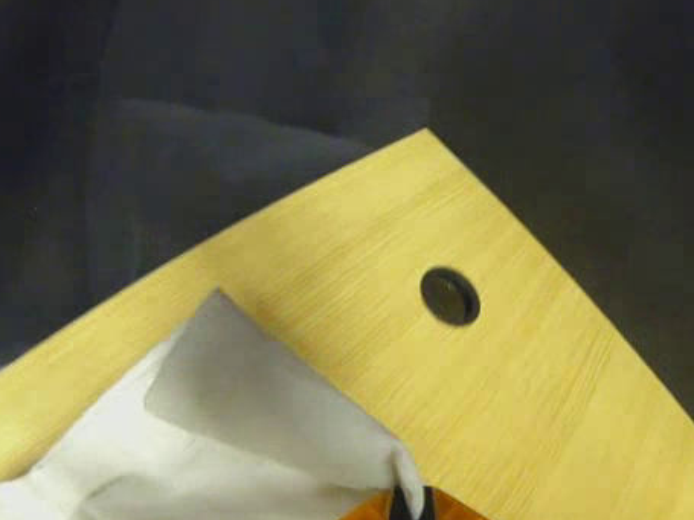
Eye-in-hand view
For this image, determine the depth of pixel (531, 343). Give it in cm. 42.0 cm from the camera.
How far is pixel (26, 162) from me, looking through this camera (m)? Around 0.434 m.
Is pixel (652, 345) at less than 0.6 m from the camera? Yes
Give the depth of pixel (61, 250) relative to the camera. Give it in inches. Depth: 22.6 in.
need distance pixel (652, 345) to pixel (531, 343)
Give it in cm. Around 15.3 cm, point to point.
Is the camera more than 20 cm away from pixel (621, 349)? Yes
